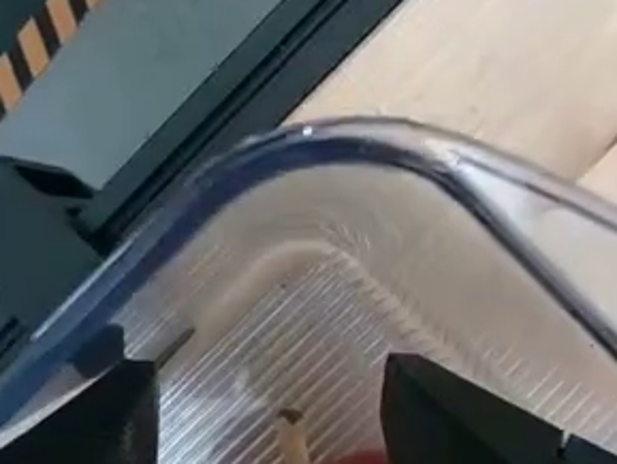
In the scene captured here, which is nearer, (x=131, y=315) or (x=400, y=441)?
(x=400, y=441)

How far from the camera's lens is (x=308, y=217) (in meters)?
0.15

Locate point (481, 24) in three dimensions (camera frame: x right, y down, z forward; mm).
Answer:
(35, -42, 150)

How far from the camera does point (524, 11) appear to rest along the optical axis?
0.15m

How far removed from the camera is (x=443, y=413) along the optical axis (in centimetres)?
8.7

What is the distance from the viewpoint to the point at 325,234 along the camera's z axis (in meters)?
0.15

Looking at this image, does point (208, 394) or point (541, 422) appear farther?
point (208, 394)

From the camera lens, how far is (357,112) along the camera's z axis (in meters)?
0.15

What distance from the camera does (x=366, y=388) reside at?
15.0 cm

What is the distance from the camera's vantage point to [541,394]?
153 mm

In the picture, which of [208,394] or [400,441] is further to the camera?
[208,394]

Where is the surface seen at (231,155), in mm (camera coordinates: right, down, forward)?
(-17, -16, 147)

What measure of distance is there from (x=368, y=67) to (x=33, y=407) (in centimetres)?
10.2

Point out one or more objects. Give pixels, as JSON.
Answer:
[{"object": "clear plastic tub", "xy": [560, 272]}]

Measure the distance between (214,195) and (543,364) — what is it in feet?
0.26

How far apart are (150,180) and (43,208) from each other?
23mm

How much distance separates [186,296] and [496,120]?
0.244 feet

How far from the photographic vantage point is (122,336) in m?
0.15
